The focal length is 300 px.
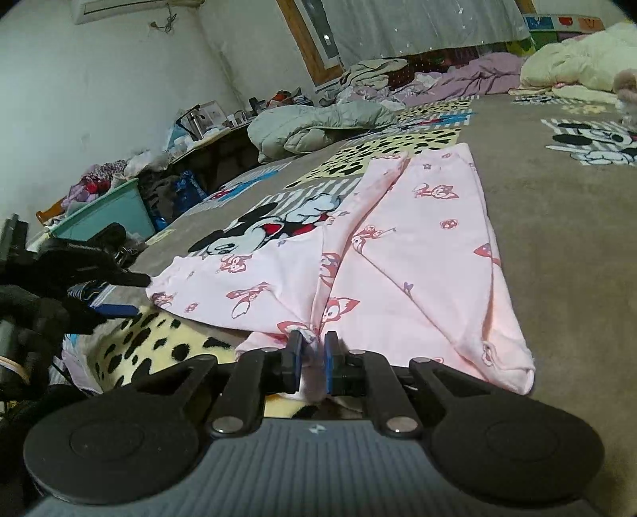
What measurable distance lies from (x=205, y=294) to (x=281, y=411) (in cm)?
14.8

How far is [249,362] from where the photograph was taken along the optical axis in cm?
8.7

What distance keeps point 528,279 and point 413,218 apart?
0.367 ft

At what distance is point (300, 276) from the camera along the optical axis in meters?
0.200

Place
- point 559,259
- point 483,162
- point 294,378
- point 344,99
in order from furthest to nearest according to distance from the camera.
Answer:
point 344,99, point 483,162, point 559,259, point 294,378

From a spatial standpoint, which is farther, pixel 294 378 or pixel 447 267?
pixel 447 267

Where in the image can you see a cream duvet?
(577,67)

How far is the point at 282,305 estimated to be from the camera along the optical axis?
7.04 inches

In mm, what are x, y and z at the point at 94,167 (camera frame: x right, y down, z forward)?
(-1215, -556, 1221)

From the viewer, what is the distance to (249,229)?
0.394 meters

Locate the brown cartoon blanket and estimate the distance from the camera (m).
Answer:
(557, 222), 0.163 m

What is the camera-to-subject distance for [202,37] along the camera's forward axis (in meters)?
1.752

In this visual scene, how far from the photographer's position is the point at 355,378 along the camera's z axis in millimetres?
89

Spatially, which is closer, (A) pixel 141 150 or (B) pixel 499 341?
(B) pixel 499 341

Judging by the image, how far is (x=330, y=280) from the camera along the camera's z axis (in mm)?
196

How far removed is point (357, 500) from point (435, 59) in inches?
71.95

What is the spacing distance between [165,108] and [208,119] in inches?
13.28

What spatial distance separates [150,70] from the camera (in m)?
1.481

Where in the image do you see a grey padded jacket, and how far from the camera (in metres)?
(319, 123), 0.828 metres

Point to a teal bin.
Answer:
(107, 214)

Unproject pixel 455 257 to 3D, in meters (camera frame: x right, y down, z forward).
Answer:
(0.085, -0.007, 0.165)
